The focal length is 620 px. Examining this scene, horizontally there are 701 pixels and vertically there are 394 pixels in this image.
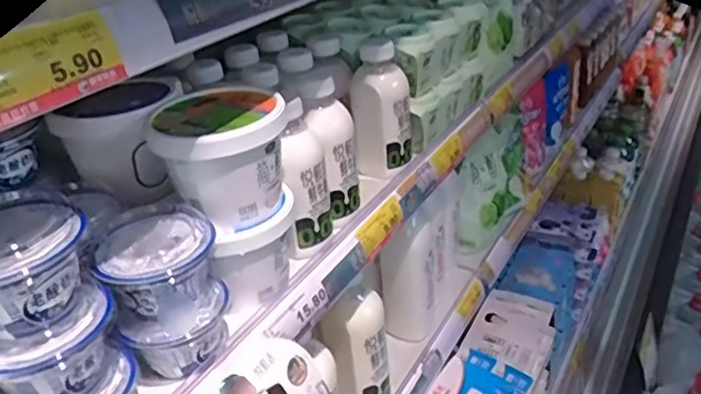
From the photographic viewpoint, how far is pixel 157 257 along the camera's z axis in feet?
1.513

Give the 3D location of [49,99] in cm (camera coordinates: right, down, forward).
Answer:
(-15.8, -5.1, 32.4)

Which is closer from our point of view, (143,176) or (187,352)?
(187,352)

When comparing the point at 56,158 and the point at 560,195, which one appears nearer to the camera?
the point at 56,158

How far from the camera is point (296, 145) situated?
1.909ft

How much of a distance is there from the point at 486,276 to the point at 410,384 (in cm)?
31.3

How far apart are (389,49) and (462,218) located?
1.422ft

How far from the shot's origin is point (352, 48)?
29.10 inches

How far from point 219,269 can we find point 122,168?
0.134 metres

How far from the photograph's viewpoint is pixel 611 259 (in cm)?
177.4

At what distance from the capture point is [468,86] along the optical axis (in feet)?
2.883

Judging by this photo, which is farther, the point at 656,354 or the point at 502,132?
the point at 656,354

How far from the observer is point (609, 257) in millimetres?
1773

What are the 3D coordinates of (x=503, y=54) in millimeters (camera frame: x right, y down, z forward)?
(251, -233, 1014)

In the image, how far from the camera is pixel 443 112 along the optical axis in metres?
0.833

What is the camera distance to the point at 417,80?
2.455 feet

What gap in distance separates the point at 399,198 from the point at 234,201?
0.275m

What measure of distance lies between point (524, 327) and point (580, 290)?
40.5 cm

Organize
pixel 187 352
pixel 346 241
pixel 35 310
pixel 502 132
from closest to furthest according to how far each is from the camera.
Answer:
1. pixel 35 310
2. pixel 187 352
3. pixel 346 241
4. pixel 502 132

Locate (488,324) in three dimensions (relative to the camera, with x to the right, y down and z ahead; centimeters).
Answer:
(25.3, 23.3, 113.5)

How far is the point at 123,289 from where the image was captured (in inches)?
17.78

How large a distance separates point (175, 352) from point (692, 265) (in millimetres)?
1917

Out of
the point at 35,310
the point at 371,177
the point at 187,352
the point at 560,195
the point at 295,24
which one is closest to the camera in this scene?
the point at 35,310
